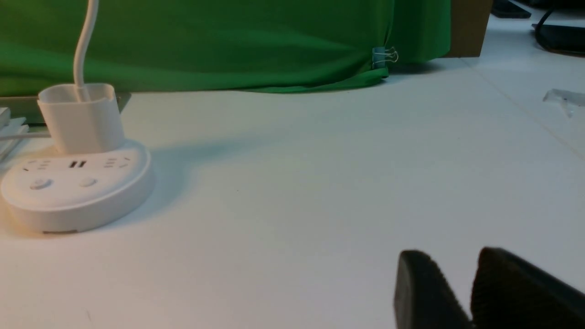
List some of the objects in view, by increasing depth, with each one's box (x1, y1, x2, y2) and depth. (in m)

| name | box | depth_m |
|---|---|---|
| white power strip | [1, 140, 155, 233] | 0.361 |
| white power adapter | [1, 0, 154, 233] | 0.381 |
| clear plastic piece | [543, 89, 585, 118] | 0.593 |
| green cloth | [0, 0, 449, 96] | 0.609 |
| brown cardboard box | [445, 0, 493, 57] | 0.710 |

